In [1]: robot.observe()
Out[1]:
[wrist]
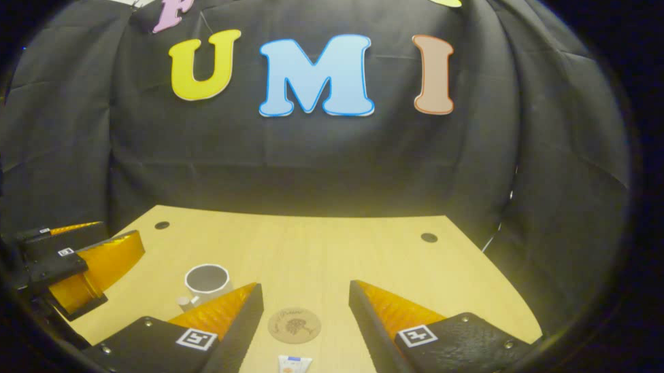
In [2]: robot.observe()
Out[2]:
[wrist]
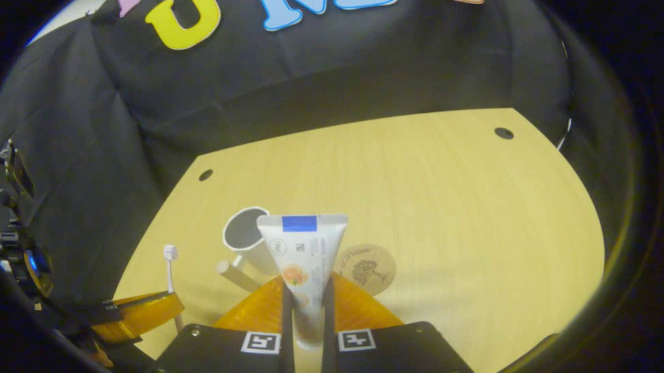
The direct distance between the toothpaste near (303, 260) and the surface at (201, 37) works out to 31 inches.
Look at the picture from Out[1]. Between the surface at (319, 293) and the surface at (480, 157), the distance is 27 inches.
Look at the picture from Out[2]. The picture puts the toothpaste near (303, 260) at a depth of 4 inches.
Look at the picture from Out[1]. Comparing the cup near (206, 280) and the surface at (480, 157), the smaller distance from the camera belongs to the cup near (206, 280).
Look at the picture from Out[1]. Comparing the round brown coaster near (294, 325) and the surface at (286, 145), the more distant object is the surface at (286, 145).
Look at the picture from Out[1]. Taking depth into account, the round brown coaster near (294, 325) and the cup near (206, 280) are 7 inches apart.
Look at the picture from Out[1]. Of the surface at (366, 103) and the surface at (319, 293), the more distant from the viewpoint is the surface at (366, 103).
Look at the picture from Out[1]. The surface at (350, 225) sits 26 inches from the camera.
